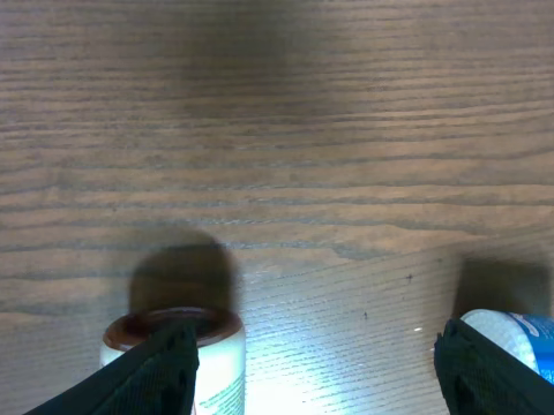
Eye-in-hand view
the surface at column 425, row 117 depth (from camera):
23.9 centimetres
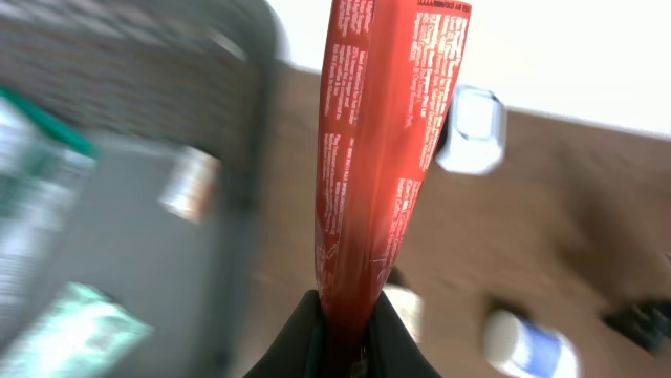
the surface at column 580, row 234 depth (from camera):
61.9 centimetres
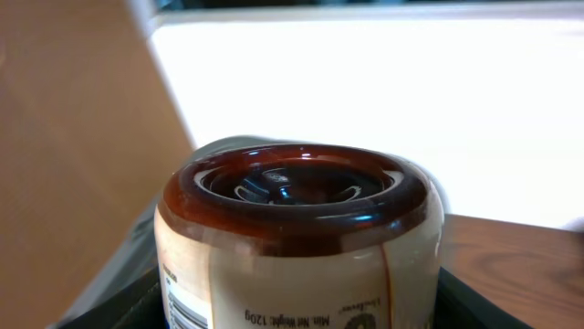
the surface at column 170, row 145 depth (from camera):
60.6 centimetres
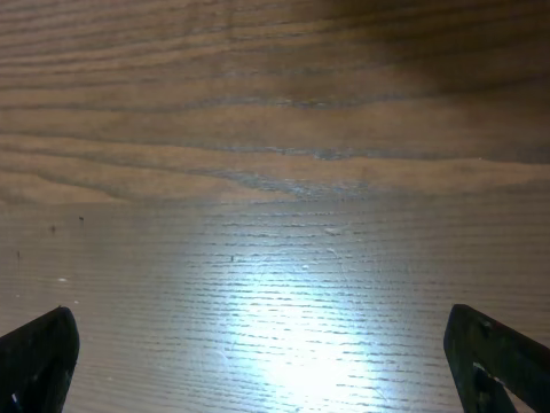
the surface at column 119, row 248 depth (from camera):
22.8 centimetres
